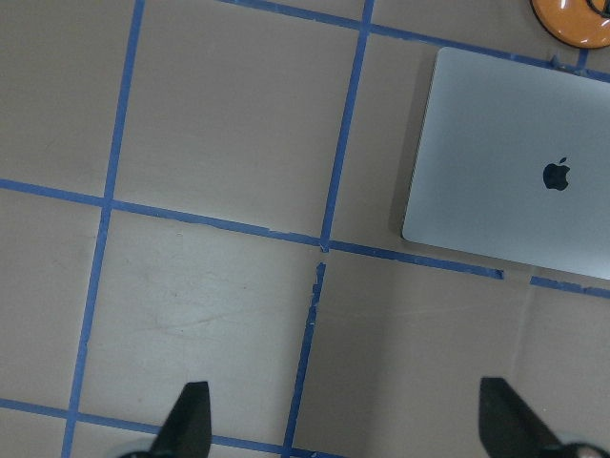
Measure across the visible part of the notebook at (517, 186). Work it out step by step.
True size ~ 21.3 cm
Edge pixels: (504, 258), (541, 68)
Size in pixels = sqrt((541 - 504)**2 + (258 - 68)**2) = 194 px
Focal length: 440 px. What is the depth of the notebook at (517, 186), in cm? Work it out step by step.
Distance = focal length * true size / size in pixels = 440 * 21.3 / 194 = 48.3 cm
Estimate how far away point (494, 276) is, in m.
0.497
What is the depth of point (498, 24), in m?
0.483
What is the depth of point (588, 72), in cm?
49.2
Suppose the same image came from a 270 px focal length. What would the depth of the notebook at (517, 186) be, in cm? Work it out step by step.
Distance = focal length * true size / size in pixels = 270 * 21.3 / 194 = 29.6 cm
